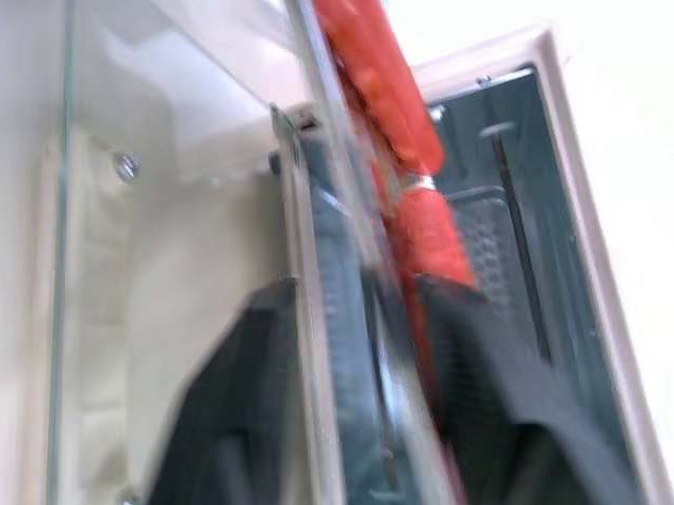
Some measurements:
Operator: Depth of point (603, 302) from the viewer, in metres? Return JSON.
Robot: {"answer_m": 0.192}
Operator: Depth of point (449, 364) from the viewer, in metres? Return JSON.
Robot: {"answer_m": 0.073}
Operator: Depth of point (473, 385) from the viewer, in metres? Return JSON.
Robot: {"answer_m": 0.066}
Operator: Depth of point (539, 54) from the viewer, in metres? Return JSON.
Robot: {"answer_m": 0.217}
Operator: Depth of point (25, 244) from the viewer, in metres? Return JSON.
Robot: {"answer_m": 0.155}
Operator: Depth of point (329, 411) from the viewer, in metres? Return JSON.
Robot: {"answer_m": 0.246}
